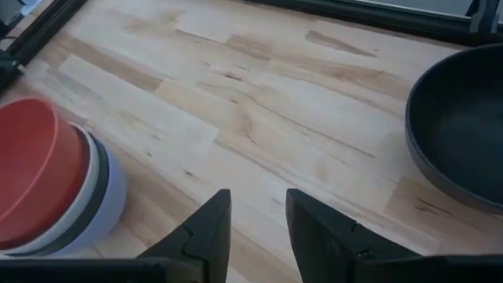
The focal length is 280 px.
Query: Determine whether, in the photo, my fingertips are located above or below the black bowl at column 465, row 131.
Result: Below.
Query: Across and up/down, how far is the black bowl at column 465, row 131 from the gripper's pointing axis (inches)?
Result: Right 9 in, then down 1 in.
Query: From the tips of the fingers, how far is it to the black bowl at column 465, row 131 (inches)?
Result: Approximately 11 in.
